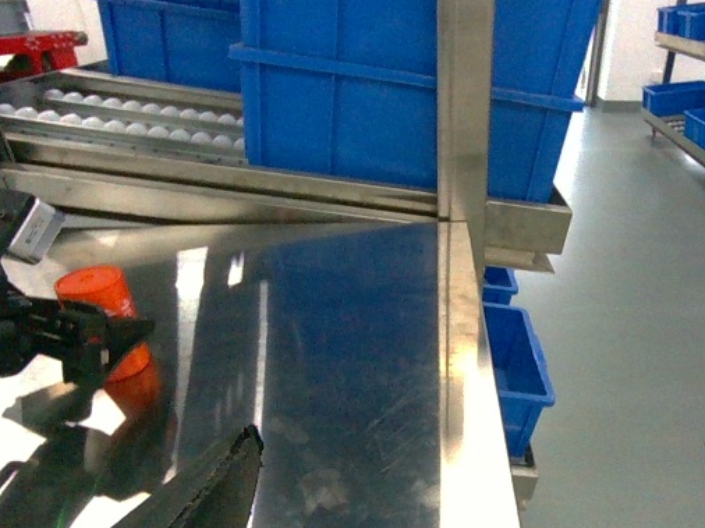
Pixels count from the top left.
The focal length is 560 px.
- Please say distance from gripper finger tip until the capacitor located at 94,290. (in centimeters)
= 41.1
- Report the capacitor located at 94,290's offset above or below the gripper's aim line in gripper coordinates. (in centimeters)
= down by 12.1
